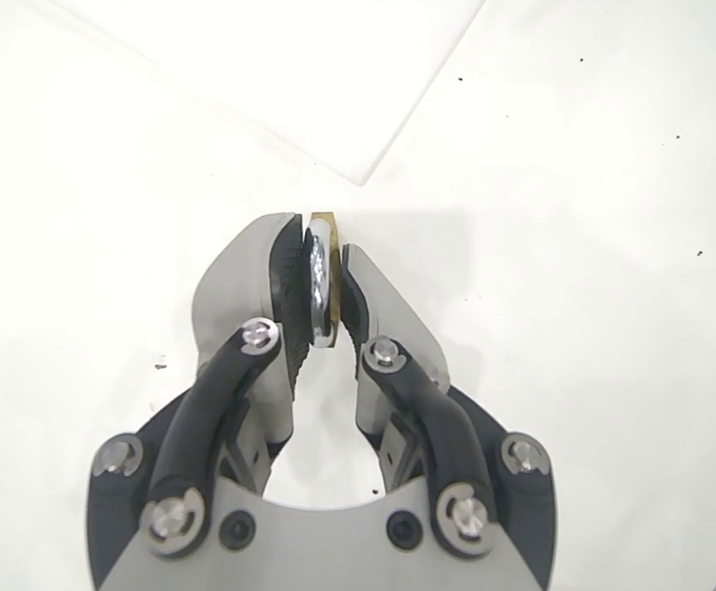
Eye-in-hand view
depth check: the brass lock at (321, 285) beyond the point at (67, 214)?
Nope

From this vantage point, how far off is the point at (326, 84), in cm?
14.9 cm

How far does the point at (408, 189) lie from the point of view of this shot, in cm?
15.5 cm

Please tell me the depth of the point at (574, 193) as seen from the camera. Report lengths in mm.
156 mm

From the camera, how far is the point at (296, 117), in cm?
15.1 cm

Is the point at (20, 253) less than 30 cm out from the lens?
Yep

